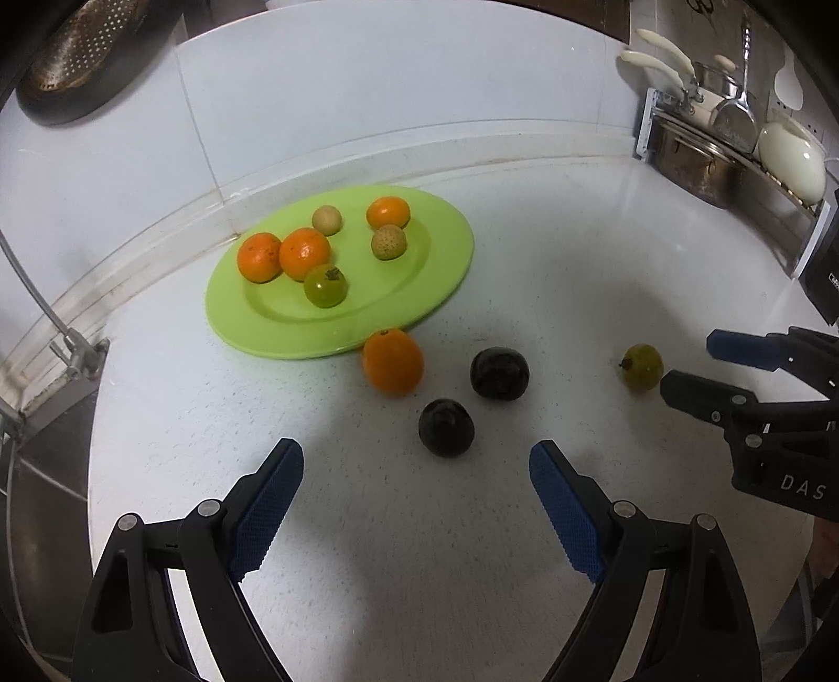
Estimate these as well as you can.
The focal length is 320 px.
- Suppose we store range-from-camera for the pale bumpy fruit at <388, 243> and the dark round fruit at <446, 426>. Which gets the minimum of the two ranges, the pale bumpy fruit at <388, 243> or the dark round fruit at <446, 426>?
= the dark round fruit
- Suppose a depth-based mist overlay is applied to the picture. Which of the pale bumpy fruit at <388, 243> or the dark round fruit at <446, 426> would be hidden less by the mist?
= the dark round fruit
